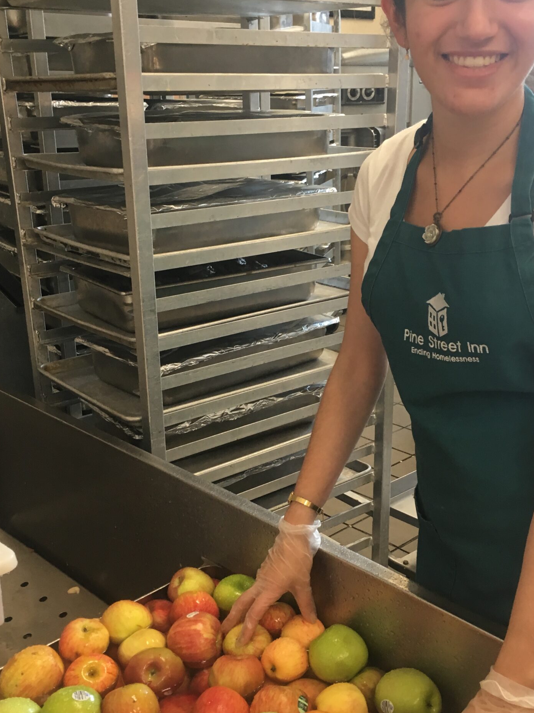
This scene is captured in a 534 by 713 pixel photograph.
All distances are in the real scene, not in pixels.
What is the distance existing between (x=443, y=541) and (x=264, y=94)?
4.86 feet

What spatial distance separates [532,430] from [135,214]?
88 centimetres

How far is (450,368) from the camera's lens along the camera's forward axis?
1.18m

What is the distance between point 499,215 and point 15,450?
148cm

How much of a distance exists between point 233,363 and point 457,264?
30.7 inches

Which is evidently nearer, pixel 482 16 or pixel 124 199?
pixel 482 16

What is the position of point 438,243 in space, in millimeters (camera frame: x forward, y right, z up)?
(1173, 262, 173)

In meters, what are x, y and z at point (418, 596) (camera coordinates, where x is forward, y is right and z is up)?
(1.14, 0.23, -0.36)

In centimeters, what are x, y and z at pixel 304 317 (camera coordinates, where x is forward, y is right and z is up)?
(201, 10, 10)

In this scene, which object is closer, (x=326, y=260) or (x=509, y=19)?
(x=509, y=19)

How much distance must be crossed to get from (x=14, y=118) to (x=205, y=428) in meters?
0.91

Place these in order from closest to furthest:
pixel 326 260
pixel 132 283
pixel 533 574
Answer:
pixel 533 574 < pixel 132 283 < pixel 326 260

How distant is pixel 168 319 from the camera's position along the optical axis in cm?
176

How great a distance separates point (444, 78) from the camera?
1067mm

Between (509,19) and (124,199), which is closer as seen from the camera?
(509,19)

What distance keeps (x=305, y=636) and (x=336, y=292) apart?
40.9 inches

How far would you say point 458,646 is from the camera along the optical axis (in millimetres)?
1095

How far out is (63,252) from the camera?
6.30 ft

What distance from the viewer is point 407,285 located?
1.21m

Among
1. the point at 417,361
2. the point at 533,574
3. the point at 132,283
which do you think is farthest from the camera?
the point at 132,283

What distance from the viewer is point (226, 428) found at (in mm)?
1965

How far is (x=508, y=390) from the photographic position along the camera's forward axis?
3.77 ft

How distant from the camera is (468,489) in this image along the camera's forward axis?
49.7 inches
